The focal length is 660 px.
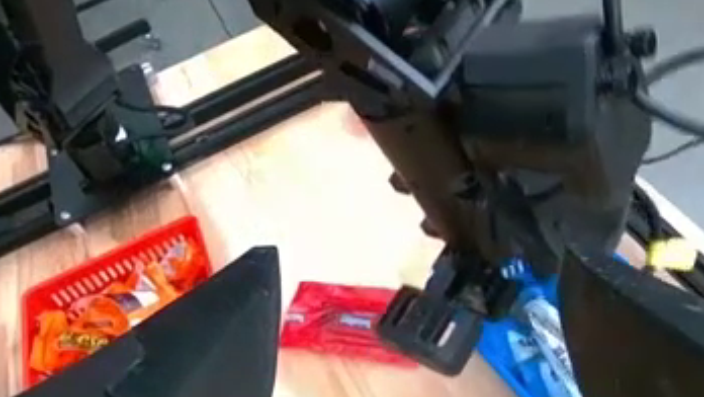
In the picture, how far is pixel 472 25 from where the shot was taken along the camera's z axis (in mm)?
284

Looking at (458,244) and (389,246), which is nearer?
(458,244)

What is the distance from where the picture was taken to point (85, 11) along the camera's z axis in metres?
2.741

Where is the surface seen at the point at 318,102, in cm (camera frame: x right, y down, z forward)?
(-3.5, -10.3, 70.0)

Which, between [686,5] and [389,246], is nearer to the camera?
[389,246]

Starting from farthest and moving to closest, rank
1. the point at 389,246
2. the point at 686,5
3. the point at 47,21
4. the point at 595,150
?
1. the point at 686,5
2. the point at 389,246
3. the point at 47,21
4. the point at 595,150

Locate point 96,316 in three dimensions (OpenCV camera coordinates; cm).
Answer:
(-19.3, 8.8, 50.5)

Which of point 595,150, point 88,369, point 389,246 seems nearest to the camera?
point 88,369

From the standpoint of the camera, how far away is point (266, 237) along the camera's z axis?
1.948 ft

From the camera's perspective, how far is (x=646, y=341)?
0.259 ft

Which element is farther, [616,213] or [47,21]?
[47,21]

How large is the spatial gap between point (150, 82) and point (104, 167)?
17.2cm

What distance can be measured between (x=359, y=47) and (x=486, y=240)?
0.433 feet

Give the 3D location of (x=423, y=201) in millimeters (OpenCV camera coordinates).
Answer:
(38, 1, 346)

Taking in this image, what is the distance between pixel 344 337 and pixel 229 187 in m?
0.216

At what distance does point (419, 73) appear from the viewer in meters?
0.265

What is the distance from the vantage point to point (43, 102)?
0.562m

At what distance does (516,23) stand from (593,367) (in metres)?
0.210

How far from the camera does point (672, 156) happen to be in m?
1.607

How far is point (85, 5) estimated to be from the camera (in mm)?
2767

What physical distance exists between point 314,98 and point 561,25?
46.1 cm

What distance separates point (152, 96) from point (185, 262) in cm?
26.7

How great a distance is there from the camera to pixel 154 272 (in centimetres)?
53.7
